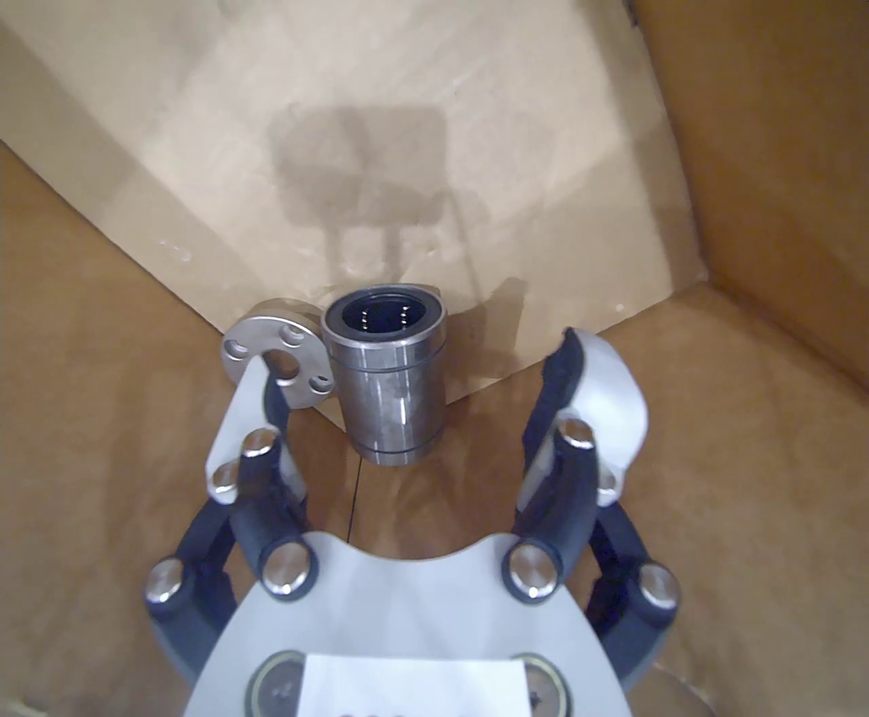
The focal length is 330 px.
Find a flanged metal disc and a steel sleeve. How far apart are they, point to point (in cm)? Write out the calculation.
Flanged metal disc: at (283, 354), depth: about 15.4 cm
Steel sleeve: at (387, 381), depth: about 12.0 cm
Difference in the image plane: about 5.4 cm
Depth difference = 15.4 - 12.0 = 3.4 cm
Straight-line distance = sqrt(difference in the image plane^2 + depth difference^2) = sqrt(5.4^2 + 3.4^2) = 6.4 cm
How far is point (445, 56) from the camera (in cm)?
10.4
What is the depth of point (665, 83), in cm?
10.2
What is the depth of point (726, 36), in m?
0.07
